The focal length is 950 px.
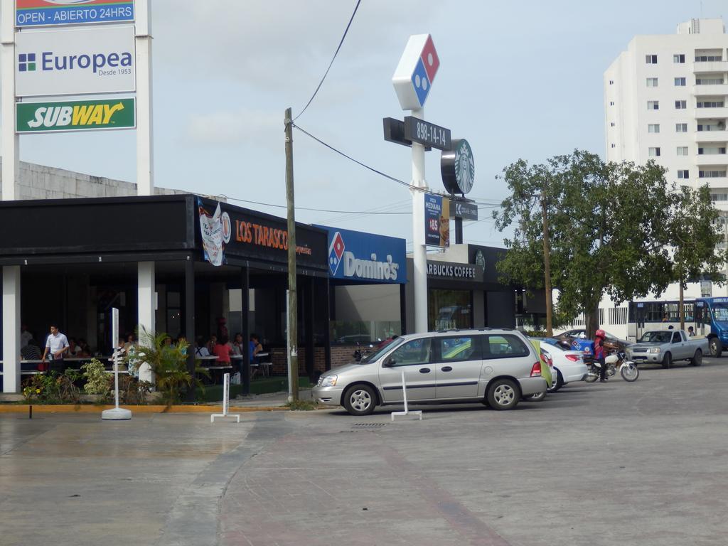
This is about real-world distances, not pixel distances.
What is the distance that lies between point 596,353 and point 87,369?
52.2 feet

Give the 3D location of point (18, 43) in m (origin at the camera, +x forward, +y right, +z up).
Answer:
(24.20, -8.77, 5.81)

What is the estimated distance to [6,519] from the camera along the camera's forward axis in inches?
353

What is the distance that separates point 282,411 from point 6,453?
833 centimetres

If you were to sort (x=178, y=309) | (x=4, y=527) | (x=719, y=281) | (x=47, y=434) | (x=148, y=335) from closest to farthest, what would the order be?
(x=4, y=527)
(x=47, y=434)
(x=148, y=335)
(x=178, y=309)
(x=719, y=281)

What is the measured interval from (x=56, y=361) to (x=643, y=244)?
29.7 meters

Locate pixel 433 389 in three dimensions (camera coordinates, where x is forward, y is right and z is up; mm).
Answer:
(19688, 1429, -2397)

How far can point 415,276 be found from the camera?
120 feet

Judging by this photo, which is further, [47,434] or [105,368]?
[105,368]

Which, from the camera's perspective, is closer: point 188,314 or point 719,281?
point 188,314

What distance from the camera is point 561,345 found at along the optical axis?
27.1 m

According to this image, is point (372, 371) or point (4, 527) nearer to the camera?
point (4, 527)

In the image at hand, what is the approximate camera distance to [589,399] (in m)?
22.9

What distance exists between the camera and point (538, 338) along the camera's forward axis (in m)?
27.8

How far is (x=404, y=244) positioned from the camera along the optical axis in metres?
36.1

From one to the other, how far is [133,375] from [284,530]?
14.1 metres

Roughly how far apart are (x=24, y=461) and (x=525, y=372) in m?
10.5

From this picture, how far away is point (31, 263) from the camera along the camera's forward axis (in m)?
22.3

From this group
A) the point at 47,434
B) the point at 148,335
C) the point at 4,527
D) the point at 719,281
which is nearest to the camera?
the point at 4,527

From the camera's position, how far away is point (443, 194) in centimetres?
3869

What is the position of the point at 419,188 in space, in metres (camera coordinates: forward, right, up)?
(35.91, 2.07, 3.17)

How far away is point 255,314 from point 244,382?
10.8 metres

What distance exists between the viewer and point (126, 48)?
77.9 feet
